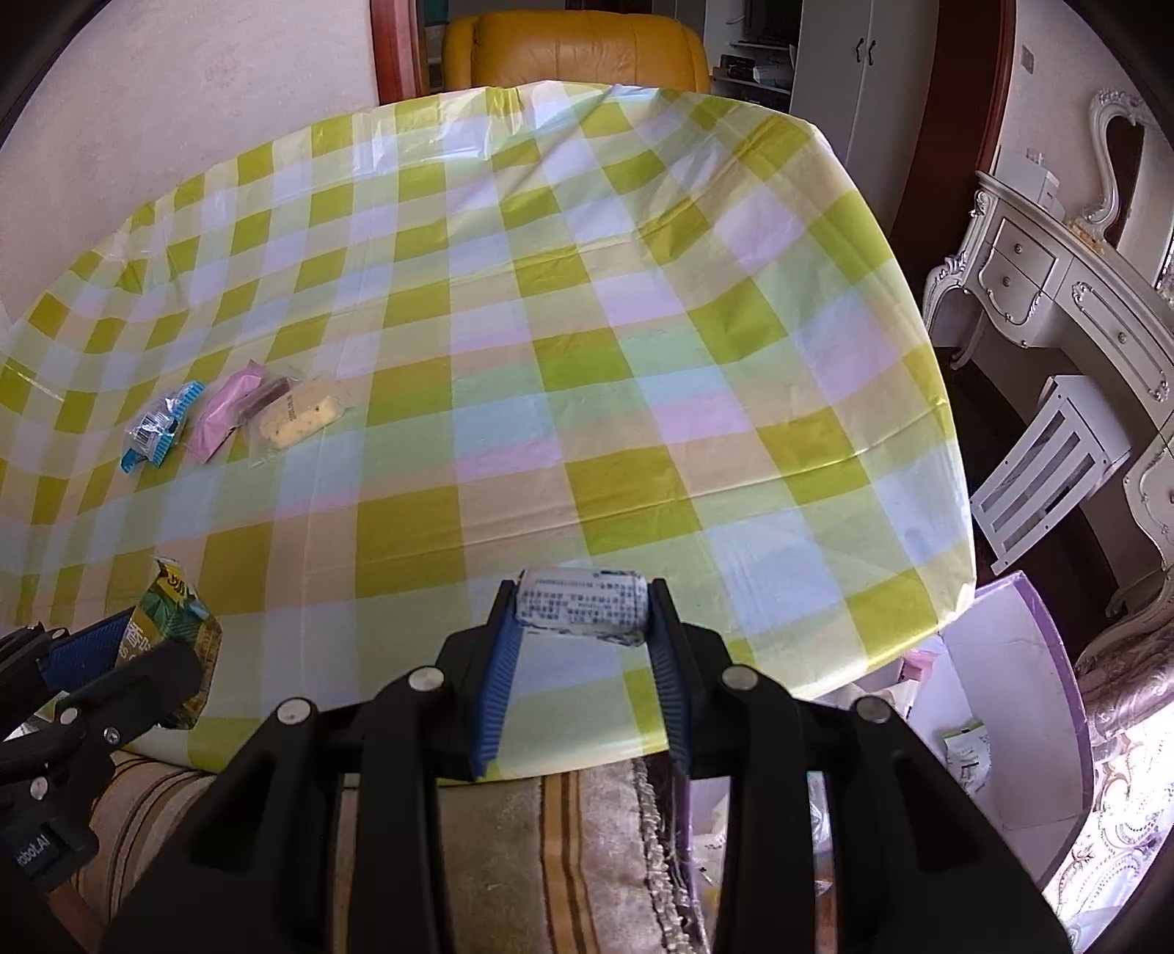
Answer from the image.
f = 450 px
the small white wrapped snack, width
0.017 m
Tell me how long the small white wrapped snack is, end to end.
(1) 0.032 m
(2) 0.019 m
1
From the camera's point of view, is the small white wrapped snack or the striped cushion farther away?
(1) the small white wrapped snack
(2) the striped cushion
2
